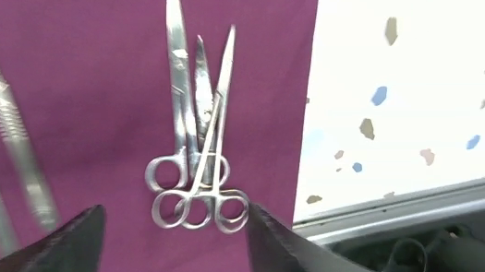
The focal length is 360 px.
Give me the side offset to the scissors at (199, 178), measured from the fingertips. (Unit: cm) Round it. right: 1
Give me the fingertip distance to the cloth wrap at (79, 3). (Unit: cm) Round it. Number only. 14
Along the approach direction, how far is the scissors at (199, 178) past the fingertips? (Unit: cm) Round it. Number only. 8
